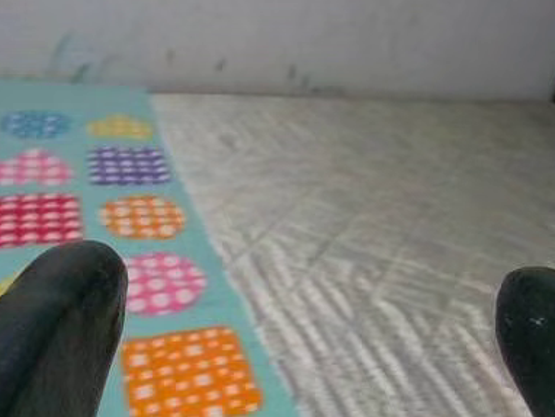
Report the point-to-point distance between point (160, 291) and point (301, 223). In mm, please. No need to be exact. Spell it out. two hundred eighty-two millimetres
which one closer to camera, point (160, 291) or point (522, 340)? point (522, 340)
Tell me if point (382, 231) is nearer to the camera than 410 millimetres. no
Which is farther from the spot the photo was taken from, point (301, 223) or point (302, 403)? point (301, 223)
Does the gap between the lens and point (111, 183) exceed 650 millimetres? yes
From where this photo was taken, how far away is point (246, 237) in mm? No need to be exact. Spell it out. eight hundred sixty-nine millimetres
